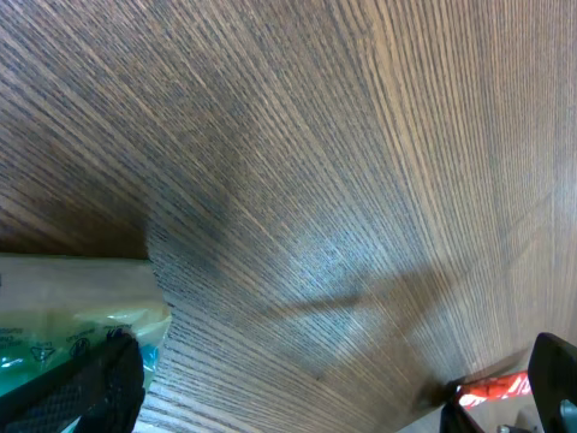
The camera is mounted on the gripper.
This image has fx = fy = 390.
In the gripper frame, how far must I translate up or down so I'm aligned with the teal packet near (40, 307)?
Approximately 2.1 cm up.
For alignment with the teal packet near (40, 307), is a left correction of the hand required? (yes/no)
Yes
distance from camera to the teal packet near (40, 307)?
About 8.0 cm.
